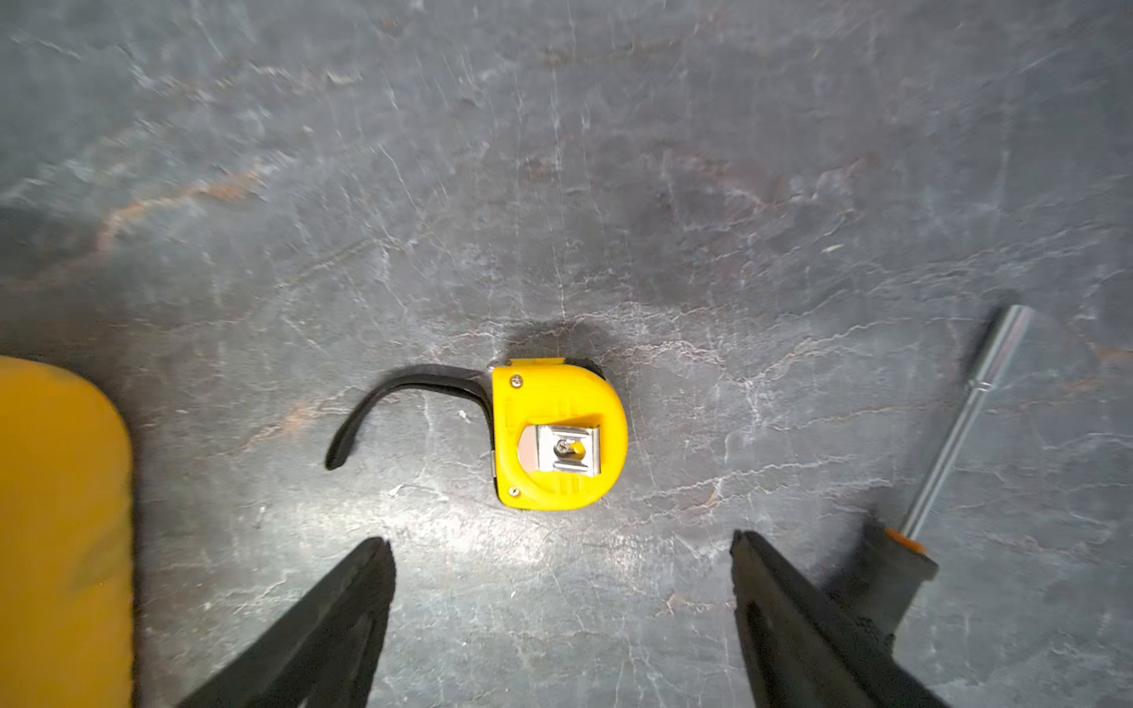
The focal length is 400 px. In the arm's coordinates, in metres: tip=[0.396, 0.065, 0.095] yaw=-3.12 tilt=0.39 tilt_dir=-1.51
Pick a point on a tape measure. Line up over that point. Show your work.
Tape measure: pixel (552, 409)
Where the gripper would land: (563, 468)
Offset right in the picture: about -0.005 m
Offset up in the picture: about 0.022 m
Picture right, in the arm's axes = (cos(yaw), sin(yaw)) = (cos(-3.12), sin(-3.12)) = (-1.000, -0.022)
Picture up, in the arm's axes = (-sin(yaw), cos(yaw)) = (0.022, -1.000)
Move = offset right * picture right + offset up * picture up = -0.005 * (-1.000, -0.022) + 0.022 * (0.022, -1.000) = (0.005, -0.022) m
New position = tip + move = (0.396, 0.065) + (0.005, -0.022) = (0.401, 0.043) m
Length of the move = sqrt(0.005^2 + (-0.022)^2) = 0.023 m
Lined up already (within 0.02 m)? 0.023 >= 0.02, so no
